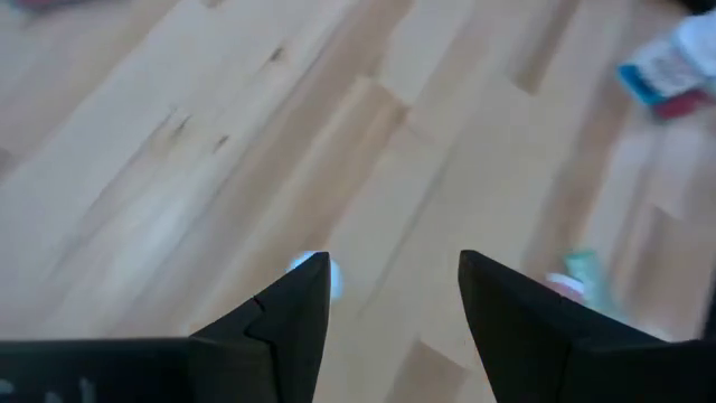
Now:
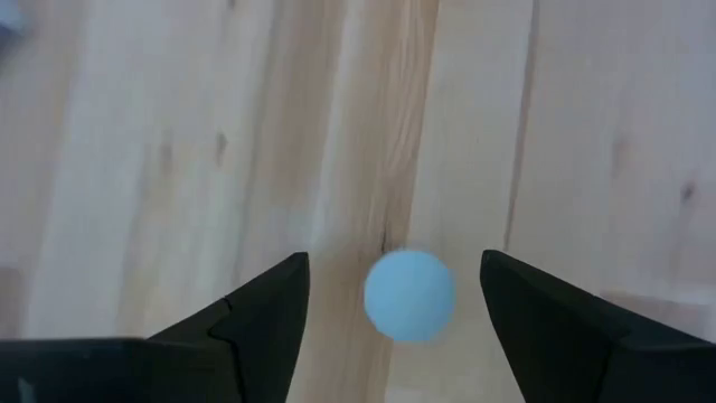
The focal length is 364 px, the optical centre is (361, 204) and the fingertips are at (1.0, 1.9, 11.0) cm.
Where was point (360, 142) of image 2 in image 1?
[315, 184]
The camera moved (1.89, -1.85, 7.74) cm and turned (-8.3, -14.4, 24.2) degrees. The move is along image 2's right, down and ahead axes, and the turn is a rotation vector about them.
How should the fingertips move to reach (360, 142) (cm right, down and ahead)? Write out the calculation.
In image 1: (315, 184)
Lens distortion: small
Without the rotation = (315, 184) rotated by (8.3, 14.4, -24.2) degrees = (389, 134)
Parallax in x = 389 − 360 = 29 px
Pixels from centre = 389 − 361 = 28 px
Depth = (focal length × move right − pixels from centre × move ahead) ÷ parallax = (364 × 1.89 − 28 × 7.74) ÷ 29 = (687.96 − 216.72) ÷ 29 = 471.24 ÷ 29 = 16.2 cm
Right of the camera = (x − centre x) × depth ÷ focal length = (360 − 361) × 16.2 ÷ 364 = 0.0 cm
Down from the camera = (y − centre y) × depth ÷ focal length = (142 − 204) × 16.2 ÷ 364 = -2.8 cm
From the fingertips = (right, down, depth) − fingertips = (0.0, -2.8, 16.2) − (1.0, 1.9, 11.0) = (-1.0, -4.7, 5.2) cm
Between the fingers? no
